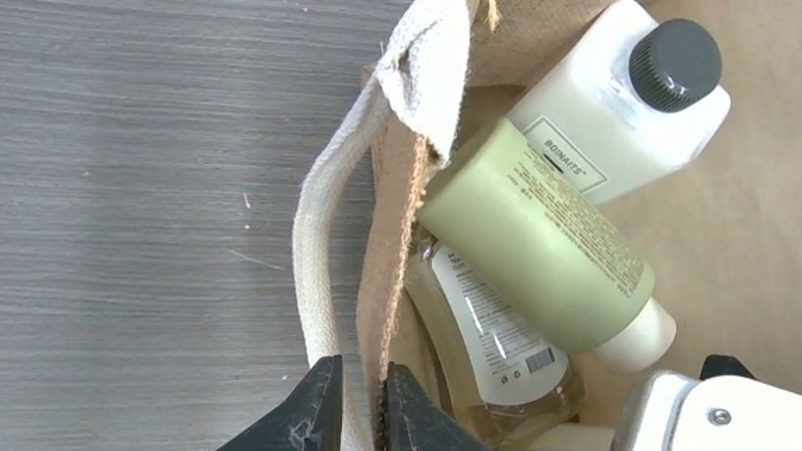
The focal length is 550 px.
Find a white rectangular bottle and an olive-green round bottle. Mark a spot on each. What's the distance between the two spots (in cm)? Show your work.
White rectangular bottle: at (607, 102), depth ≈ 24.0 cm
Olive-green round bottle: at (537, 237), depth ≈ 27.2 cm
Difference in the image plane ≈ 5.9 cm
Depth difference = 27.2 − 24.0 = 3.2 cm
Straight-line distance = √(difference in the image plane² + depth difference²) = √(5.9² + 3.2²) = 6.7 cm
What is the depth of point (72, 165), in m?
0.34
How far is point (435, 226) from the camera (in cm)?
29.2
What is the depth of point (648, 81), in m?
0.23
